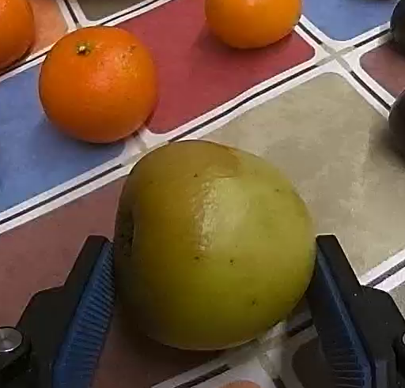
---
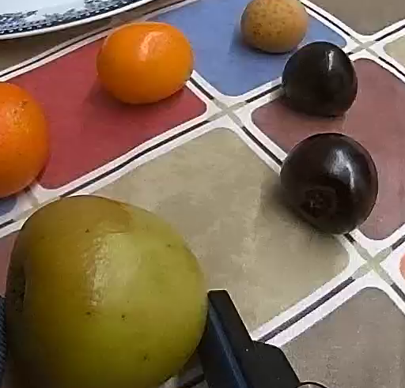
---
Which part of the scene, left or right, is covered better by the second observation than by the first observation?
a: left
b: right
b
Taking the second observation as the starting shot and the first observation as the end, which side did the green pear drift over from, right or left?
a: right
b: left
b
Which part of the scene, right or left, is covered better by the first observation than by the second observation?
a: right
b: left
b
